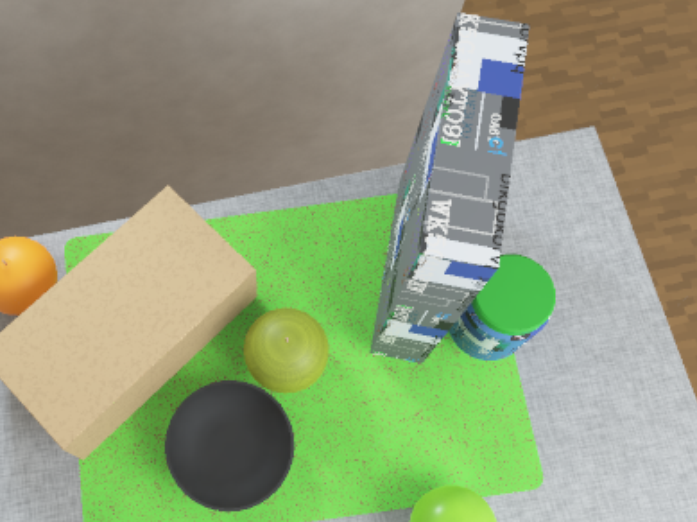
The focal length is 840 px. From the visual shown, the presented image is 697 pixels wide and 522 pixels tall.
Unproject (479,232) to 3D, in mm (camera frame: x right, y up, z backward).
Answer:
(86, 19, -574)

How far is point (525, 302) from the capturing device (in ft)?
2.50

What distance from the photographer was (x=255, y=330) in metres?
0.78

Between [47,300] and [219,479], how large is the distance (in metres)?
0.23

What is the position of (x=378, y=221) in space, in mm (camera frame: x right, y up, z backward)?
(31, 41, -894)

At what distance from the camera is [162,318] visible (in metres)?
0.75

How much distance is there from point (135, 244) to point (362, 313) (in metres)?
0.24

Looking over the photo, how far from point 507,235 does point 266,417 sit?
0.32 meters

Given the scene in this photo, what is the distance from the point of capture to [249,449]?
2.625 ft

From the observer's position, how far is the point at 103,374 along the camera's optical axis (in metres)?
0.73

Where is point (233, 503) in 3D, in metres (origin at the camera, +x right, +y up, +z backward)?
(-0.106, -0.224, -0.768)

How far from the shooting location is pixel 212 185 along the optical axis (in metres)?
1.68

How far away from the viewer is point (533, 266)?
0.77 metres

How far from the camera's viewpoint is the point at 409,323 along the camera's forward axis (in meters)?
0.72

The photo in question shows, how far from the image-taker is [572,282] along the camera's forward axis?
0.89 m
